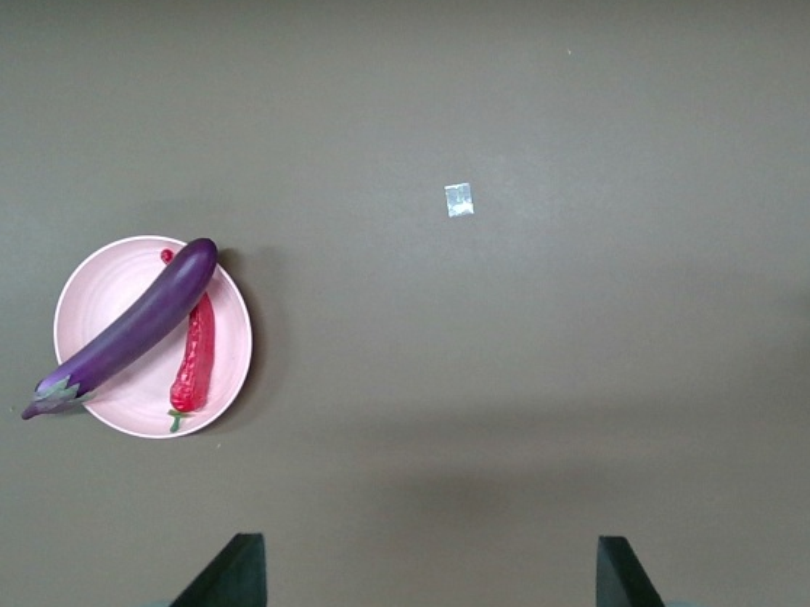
How far laterally do the gripper fingers have to travel to be aligned with the purple eggplant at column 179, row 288? Roughly is fine. Reply in plain English. It's 253 mm left.
For alignment with the purple eggplant, how much vertical motion in the tool frame does the gripper need? Roughly is fine. Reply in plain English. Target offset 74 mm up.
Forward distance along the approach axis, fingertips to the purple eggplant? Roughly is fine. Reply in plain English. Close to 350 mm.
